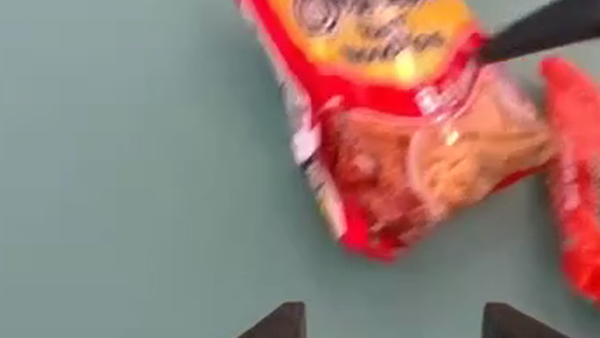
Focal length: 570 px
At which pixel can you see the red-and-yellow packet, and how far away, in cm? Answer "NOT_FOUND" if you can't see it. Answer: <390, 100>, 19 centimetres
What's the camera depth reading for the spot at pixel <140, 32>? Use cm. A rough figure will do. Tell me briefly. Answer: Roughly 20 centimetres from the viewpoint.
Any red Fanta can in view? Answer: no
